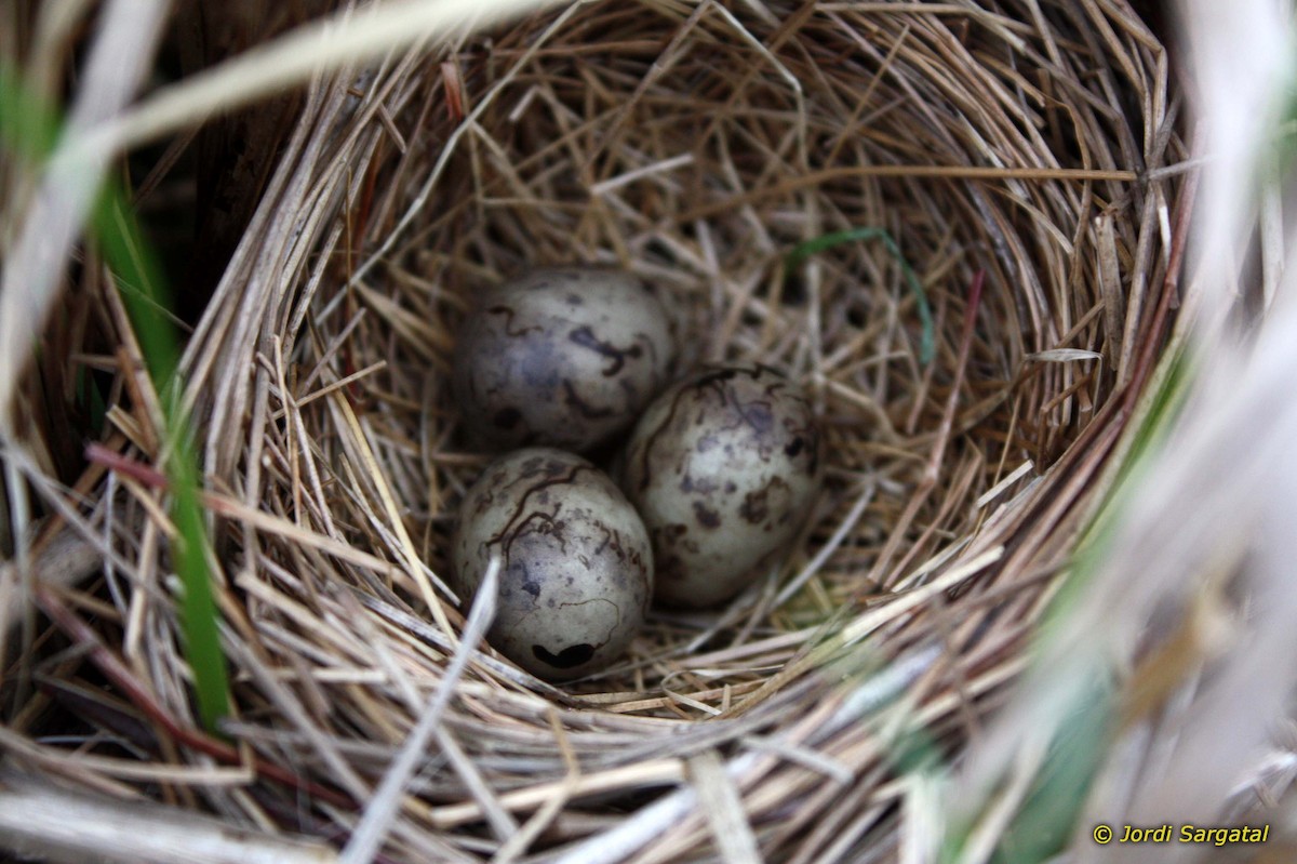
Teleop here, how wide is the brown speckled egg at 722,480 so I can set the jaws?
16 mm
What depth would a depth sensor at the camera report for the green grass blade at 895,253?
121 mm
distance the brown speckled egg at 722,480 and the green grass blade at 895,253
27 mm
